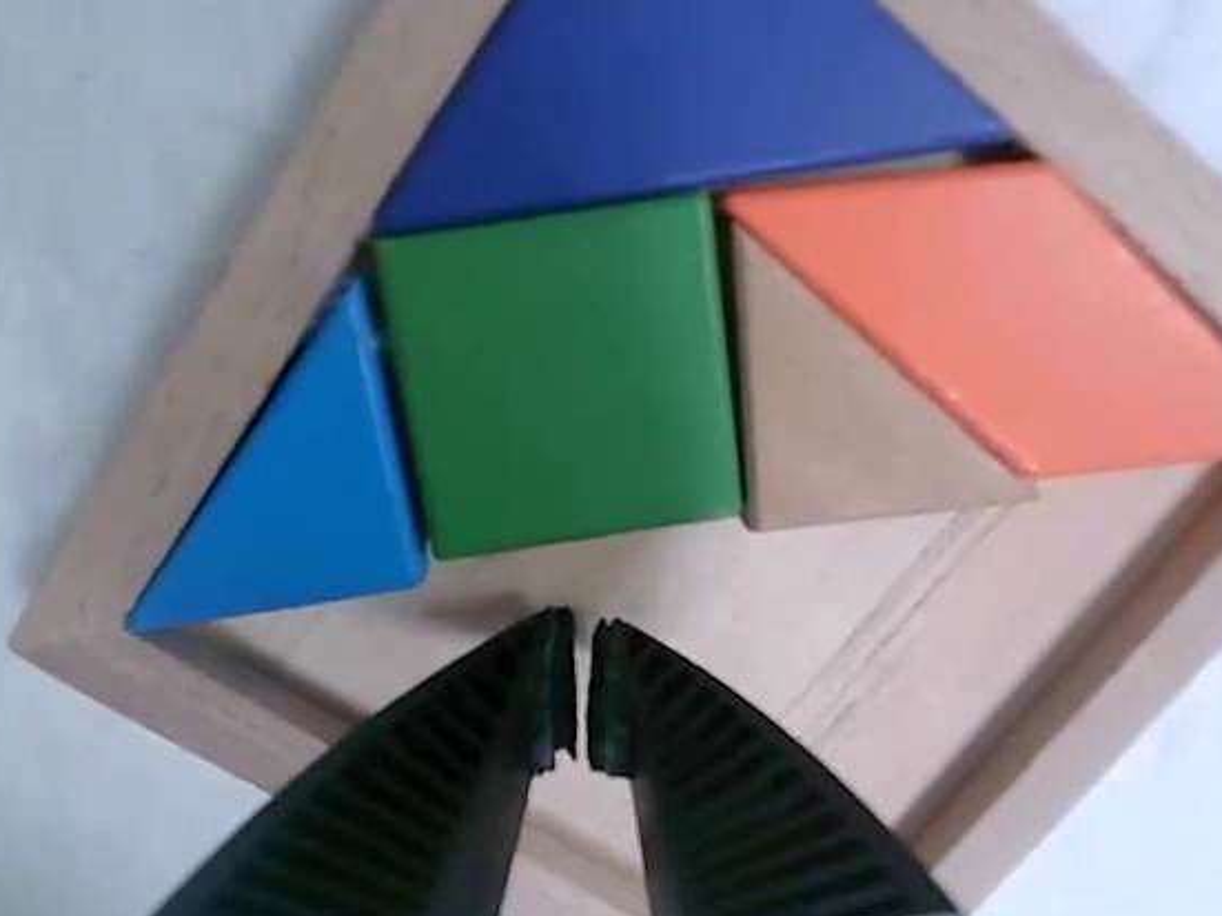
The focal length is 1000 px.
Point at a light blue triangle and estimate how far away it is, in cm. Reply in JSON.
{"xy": [287, 500], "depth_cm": 11.4}
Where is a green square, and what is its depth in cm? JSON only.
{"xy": [557, 367], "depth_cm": 11.1}
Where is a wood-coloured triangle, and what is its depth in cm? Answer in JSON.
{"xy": [841, 424], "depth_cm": 11.5}
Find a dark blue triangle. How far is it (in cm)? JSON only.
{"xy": [675, 100], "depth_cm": 10.5}
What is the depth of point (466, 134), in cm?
10.5
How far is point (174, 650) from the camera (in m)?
0.12
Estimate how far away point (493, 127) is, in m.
0.10
